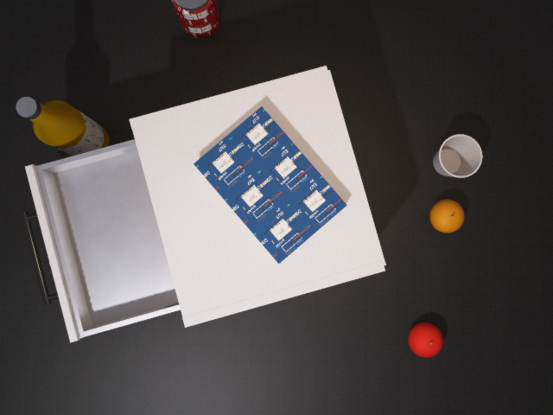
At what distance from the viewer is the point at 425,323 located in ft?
3.578

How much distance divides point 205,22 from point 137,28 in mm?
163

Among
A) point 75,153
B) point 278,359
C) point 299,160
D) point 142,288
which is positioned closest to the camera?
point 299,160

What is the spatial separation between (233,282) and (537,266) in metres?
0.636

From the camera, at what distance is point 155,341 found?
3.670 ft

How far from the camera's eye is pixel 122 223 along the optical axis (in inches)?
37.47

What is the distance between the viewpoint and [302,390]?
3.666 ft

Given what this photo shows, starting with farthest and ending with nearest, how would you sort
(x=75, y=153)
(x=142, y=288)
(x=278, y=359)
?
(x=278, y=359)
(x=75, y=153)
(x=142, y=288)

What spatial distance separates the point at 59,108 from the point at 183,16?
0.288 meters

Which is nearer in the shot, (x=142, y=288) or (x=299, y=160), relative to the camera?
(x=299, y=160)

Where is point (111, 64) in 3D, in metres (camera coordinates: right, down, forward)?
(-0.327, -0.284, 1.147)

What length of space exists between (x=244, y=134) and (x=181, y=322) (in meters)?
0.445

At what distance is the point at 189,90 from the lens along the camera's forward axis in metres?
1.147

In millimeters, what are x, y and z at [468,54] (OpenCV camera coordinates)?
(386, -306, 1158)

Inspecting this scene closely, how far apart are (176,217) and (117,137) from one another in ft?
1.132

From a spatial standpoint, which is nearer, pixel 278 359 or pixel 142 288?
pixel 142 288

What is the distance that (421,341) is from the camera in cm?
106.9

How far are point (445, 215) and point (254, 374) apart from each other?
0.475m

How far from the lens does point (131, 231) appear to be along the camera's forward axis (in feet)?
3.121

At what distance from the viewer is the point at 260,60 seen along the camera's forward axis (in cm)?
115.2

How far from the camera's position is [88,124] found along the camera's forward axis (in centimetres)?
100.9

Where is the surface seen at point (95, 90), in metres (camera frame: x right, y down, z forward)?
(-0.359, -0.232, 1.144)
